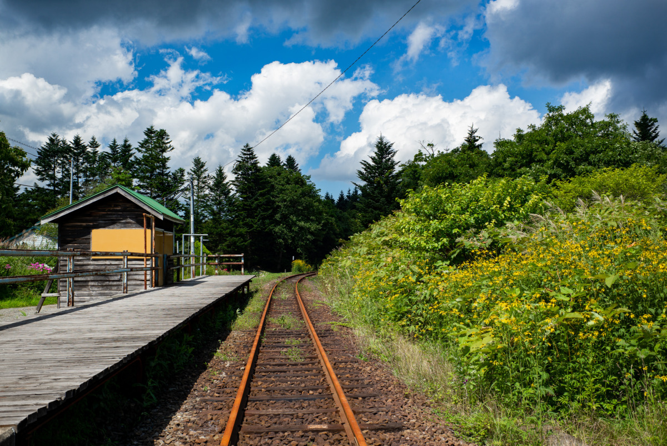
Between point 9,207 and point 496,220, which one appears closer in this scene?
point 496,220

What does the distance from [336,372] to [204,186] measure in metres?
59.8

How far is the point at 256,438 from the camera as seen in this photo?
11.7ft

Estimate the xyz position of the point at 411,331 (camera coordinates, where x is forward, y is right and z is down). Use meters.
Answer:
(7.05, 1.43, 1.99)

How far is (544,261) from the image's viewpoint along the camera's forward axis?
4.57 metres

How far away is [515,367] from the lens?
4.12m

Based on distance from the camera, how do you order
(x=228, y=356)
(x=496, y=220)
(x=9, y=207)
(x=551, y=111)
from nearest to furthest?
(x=228, y=356) → (x=496, y=220) → (x=9, y=207) → (x=551, y=111)

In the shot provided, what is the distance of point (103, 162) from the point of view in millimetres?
56094

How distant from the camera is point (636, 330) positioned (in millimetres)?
3787

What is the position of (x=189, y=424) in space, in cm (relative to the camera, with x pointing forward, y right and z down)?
(391, -147, 206)

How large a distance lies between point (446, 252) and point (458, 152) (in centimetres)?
3982

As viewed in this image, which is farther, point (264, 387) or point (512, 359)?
point (264, 387)

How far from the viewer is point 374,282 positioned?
28.9 feet

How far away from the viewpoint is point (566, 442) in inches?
132

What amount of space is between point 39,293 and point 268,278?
43.5ft

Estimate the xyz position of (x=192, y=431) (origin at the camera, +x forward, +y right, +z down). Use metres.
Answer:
(3.76, -1.38, 2.04)

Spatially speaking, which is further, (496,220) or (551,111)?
(551,111)

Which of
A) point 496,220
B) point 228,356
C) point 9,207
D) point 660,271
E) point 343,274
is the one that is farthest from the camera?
point 9,207

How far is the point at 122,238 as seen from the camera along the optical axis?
41.8 ft

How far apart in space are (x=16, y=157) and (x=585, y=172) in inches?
1483

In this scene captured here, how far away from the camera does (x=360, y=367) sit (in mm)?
5797

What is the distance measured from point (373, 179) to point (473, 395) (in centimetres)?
3869

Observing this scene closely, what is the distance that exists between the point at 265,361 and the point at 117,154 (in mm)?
59755
